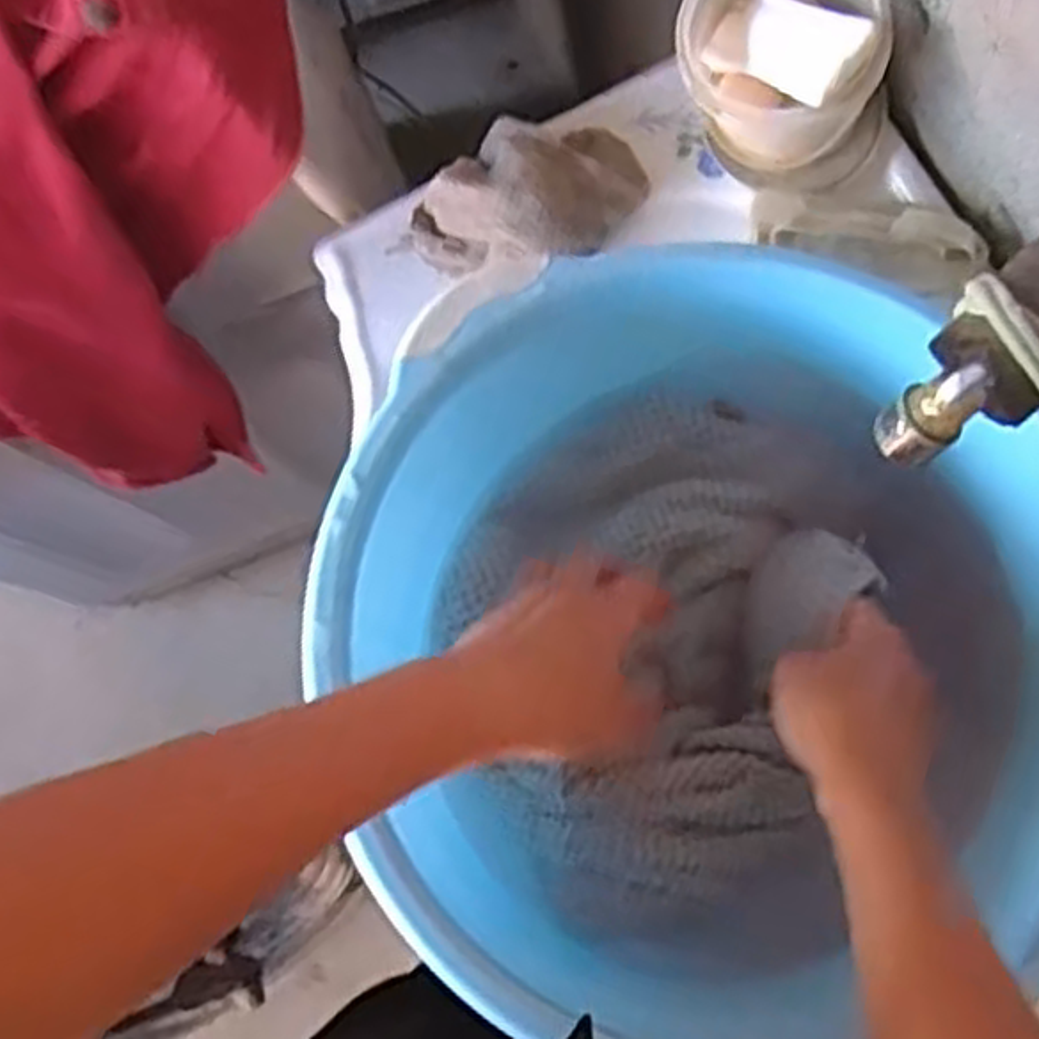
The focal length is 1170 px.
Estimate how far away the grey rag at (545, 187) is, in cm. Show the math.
Opposite edges: (410, 219), (650, 180)
True size ≈ 14.2 cm
Apparent size = sqrt((650 - 410)^2 + (219 - 180)^2) = 243 px
Depth = focal length * true size / apparent size = 1170 * 14.2 / 243 = 68.4 cm
